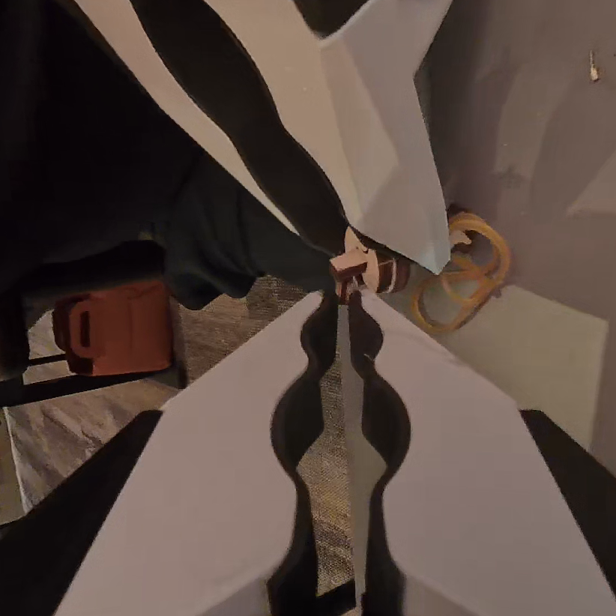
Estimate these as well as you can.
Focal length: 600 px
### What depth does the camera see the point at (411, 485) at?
0.08 m

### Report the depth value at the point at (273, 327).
0.12 m

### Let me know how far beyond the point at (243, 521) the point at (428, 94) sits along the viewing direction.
0.09 m

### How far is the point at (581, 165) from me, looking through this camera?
0.13 m

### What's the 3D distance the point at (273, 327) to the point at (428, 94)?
0.09 m

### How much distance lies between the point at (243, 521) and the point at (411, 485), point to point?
0.02 m

